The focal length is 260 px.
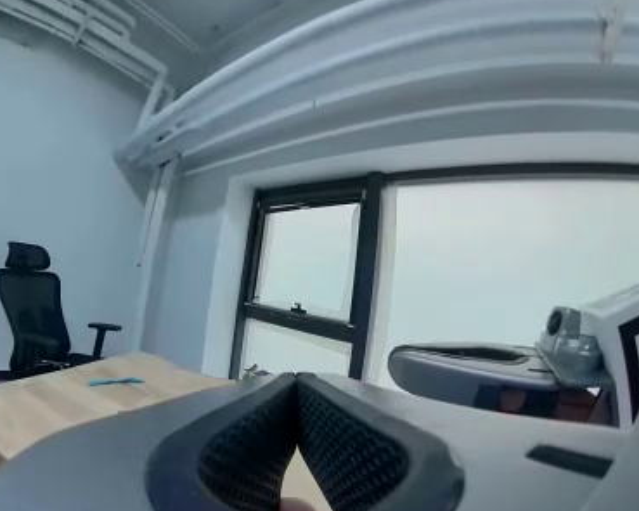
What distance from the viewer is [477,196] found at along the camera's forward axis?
1233mm

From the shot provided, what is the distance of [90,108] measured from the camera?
151.2cm

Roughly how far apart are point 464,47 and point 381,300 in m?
1.18

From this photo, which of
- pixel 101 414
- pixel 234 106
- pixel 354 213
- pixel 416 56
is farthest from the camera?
pixel 354 213

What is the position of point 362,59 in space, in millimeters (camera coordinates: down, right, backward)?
(-759, 186, -877)

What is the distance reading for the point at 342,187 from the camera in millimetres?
1524

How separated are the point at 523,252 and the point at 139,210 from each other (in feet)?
9.09

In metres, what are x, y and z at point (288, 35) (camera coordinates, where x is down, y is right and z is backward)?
(-0.832, -0.097, -0.804)

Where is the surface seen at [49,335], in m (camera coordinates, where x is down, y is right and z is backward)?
(0.502, -1.605, -1.060)

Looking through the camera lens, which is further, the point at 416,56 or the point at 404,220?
the point at 404,220

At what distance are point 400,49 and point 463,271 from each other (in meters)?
1.01

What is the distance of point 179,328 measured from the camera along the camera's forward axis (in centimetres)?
169.7

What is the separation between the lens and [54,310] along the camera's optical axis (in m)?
1.16

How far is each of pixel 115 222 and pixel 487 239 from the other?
8.668 feet

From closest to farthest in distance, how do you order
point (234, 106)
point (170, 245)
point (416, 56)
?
1. point (416, 56)
2. point (234, 106)
3. point (170, 245)

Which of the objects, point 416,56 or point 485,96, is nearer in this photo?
point 416,56

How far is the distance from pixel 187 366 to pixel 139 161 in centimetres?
173.7

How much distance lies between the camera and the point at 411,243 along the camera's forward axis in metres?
1.37

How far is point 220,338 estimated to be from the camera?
1.64 m

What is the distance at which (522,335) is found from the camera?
1.05m

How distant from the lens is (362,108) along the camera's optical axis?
3.976ft

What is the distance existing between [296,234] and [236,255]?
17.65 inches

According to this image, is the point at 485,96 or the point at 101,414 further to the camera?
the point at 485,96
